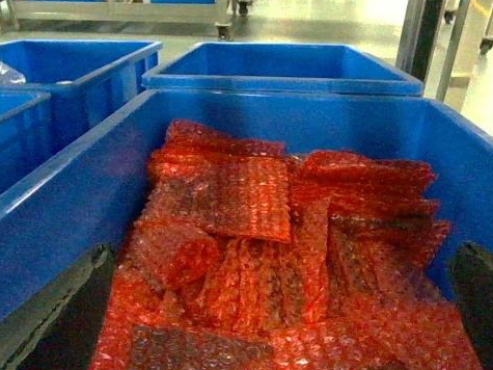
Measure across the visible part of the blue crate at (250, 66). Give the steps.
True size: about 35.5 cm
Edge pixels: (163, 64), (401, 71)
Apparent size = sqrt((401 - 163)^2 + (71 - 64)^2) = 238 px
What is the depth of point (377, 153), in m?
0.52
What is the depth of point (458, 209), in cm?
38.0
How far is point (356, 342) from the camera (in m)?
0.24
